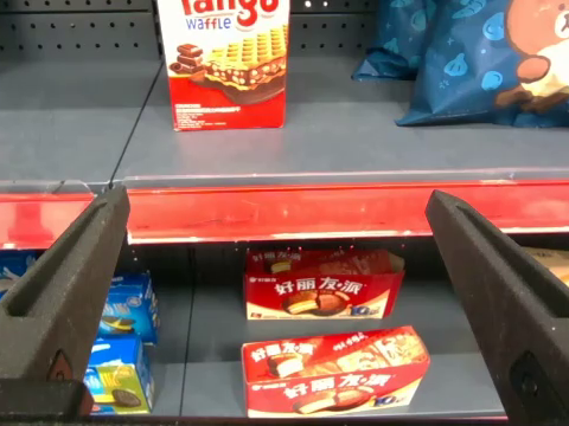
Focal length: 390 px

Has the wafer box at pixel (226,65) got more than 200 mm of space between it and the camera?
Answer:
yes
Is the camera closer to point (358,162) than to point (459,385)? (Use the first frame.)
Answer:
yes
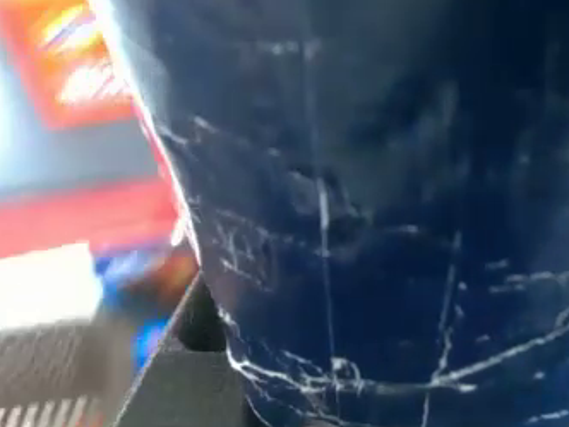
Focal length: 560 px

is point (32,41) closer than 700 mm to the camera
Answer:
yes
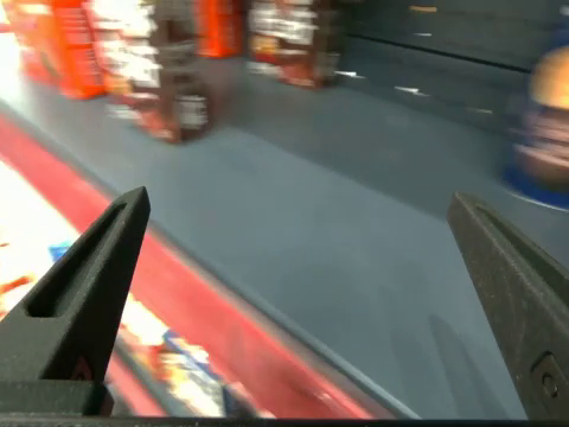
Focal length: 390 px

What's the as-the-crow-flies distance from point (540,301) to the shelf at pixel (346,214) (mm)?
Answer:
197
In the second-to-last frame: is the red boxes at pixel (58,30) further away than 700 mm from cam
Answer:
no
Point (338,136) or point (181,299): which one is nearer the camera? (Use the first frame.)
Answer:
point (338,136)
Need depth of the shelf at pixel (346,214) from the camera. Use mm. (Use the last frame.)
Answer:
277
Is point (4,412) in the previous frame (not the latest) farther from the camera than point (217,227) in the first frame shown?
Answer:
yes
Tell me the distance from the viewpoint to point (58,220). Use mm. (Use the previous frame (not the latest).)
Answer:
385
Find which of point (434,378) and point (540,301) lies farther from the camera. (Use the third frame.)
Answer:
point (434,378)
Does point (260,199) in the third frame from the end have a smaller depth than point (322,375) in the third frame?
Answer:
no
